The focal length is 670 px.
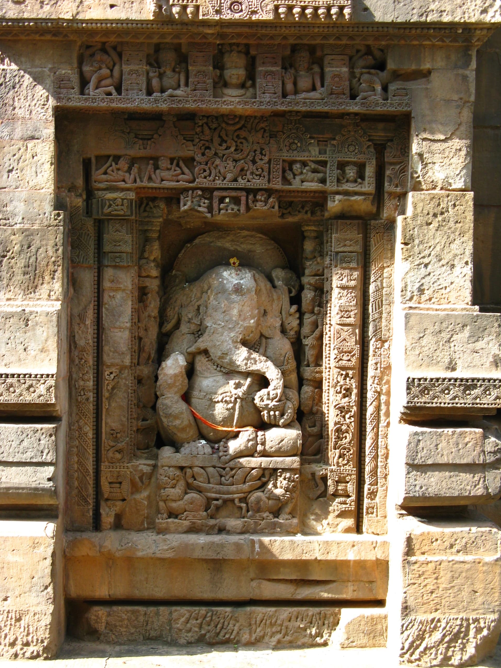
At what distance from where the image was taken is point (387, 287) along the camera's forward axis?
509cm

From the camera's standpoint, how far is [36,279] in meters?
4.69

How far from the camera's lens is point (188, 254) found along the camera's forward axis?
5579 mm

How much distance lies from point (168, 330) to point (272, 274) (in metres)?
0.96

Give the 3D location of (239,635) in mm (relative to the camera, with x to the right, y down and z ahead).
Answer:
(-81, 2262, 5039)

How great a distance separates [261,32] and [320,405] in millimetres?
2781

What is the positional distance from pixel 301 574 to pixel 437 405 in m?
1.65

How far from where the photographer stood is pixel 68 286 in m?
4.91

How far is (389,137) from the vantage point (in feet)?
16.2

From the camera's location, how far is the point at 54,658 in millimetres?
4664

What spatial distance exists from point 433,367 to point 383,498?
3.77ft

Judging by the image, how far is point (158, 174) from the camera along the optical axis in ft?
16.2

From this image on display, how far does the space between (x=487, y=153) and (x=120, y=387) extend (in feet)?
11.6

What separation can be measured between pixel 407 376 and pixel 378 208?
4.39ft

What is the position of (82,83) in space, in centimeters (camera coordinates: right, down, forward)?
(-119, -177, 476)

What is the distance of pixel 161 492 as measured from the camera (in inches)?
198

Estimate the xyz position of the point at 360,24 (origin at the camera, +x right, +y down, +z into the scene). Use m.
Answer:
(0.74, -2.09, 4.55)

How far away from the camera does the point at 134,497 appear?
201 inches
